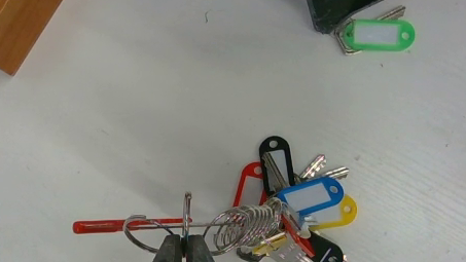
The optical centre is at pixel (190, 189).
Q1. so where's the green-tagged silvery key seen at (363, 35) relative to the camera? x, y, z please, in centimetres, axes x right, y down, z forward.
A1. (12.6, -11.2, 29.0)

